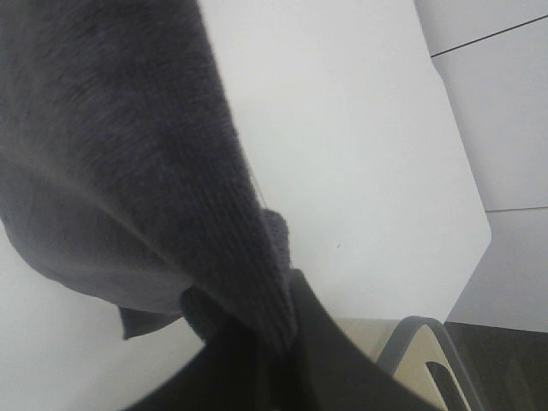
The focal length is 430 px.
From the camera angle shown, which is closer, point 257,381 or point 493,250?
point 257,381

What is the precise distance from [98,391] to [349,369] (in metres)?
0.38

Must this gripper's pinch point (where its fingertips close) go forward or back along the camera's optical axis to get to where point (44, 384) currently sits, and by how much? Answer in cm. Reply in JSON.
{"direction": "forward", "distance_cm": 23.2}

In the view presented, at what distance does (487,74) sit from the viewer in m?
0.79

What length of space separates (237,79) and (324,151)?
17.8cm

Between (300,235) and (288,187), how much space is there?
6.9 centimetres

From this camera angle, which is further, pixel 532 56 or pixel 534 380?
pixel 534 380

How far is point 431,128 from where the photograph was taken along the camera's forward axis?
0.89m

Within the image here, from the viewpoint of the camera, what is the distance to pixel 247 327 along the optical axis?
0.09 m

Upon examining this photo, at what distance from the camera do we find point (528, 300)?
0.91 metres

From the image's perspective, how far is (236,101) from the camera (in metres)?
0.55

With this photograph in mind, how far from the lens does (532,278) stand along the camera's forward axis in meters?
0.89

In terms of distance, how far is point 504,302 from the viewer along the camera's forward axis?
0.94m

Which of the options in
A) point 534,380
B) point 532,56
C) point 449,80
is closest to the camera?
point 532,56

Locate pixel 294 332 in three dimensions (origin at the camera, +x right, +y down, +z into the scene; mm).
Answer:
(4, 28, 84)

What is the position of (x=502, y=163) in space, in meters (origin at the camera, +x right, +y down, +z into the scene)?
(0.446, -0.054, 0.846)

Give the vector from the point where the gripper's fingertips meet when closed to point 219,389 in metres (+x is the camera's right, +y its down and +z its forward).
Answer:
(-0.008, -0.001, -0.055)

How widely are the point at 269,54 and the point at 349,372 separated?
0.57 m

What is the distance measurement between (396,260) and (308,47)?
0.39 m

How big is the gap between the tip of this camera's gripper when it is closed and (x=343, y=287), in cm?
54.5

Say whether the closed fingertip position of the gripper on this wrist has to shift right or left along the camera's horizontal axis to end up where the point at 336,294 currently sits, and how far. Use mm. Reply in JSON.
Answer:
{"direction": "right", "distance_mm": 92}

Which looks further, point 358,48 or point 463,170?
point 463,170

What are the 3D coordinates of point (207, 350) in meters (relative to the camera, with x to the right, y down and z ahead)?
(-0.012, 0.029, 0.078)

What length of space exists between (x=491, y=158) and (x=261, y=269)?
2.912ft

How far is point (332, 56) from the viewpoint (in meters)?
0.69

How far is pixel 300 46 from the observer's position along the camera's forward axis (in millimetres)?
641

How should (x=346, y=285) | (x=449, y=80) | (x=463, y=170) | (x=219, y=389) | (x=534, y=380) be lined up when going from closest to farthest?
1. (x=219, y=389)
2. (x=346, y=285)
3. (x=449, y=80)
4. (x=463, y=170)
5. (x=534, y=380)
